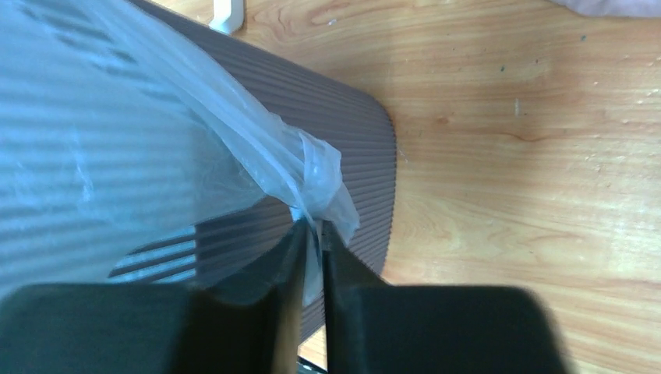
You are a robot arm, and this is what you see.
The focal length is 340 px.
Q: Is 16 centimeters more than the distance from the fingertips to the bag at pixel <145, 149>? Reply YES or NO.
A: YES.
